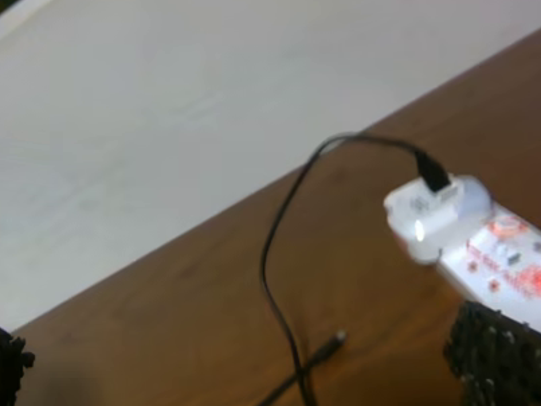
How much distance lies between the spot at pixel (396, 71) and the spot at pixel (146, 231), point to point? In inches, please. Leave out the unit. Answer: 16.1
How much distance lies between the spot at pixel (514, 69) and the spot at pixel (160, 352), point to point? In inches, please. Leave out the unit. Answer: 21.0
How much distance lies between the spot at pixel (333, 244) and the spot at pixel (517, 253), point to point? In inches, please. Leave out the unit. Answer: 6.9
Depth comparison between the spot at pixel (396, 71) and the spot at pixel (333, 244): which is farther? Answer: spot at pixel (396, 71)
